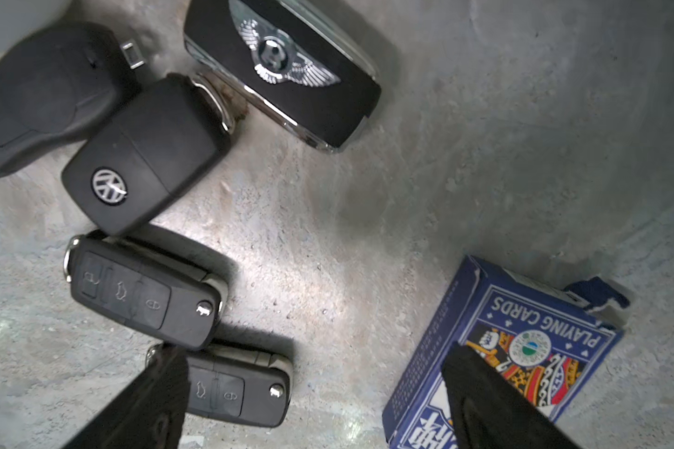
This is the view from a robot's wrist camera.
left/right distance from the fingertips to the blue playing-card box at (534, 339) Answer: 9.1 centimetres to the right
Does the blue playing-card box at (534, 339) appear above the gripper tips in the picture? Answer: yes
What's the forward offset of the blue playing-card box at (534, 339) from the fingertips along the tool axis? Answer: about 3.3 centimetres
